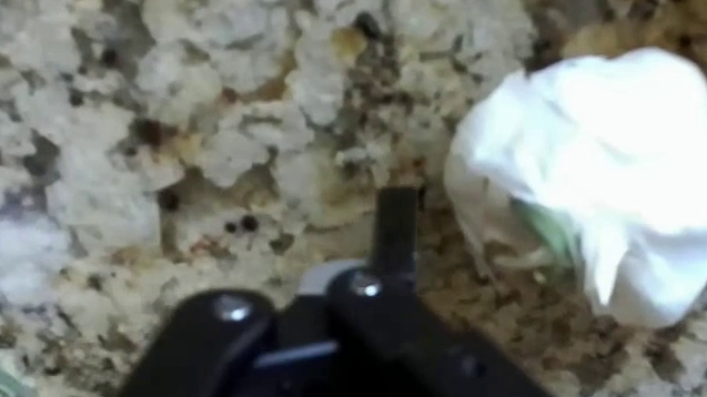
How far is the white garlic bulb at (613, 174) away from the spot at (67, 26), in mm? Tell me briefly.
roughly 104 millimetres
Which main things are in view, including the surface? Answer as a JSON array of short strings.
["black gripper", "white papery object with a bit of green", "speckled stone surface"]
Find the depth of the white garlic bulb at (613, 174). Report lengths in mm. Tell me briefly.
About 124 millimetres from the camera.
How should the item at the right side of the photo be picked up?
Grip it gently around its sides so its thin outer layers don't tear.
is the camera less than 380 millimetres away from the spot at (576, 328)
Yes
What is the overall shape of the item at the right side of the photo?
Roughly round and lumpy
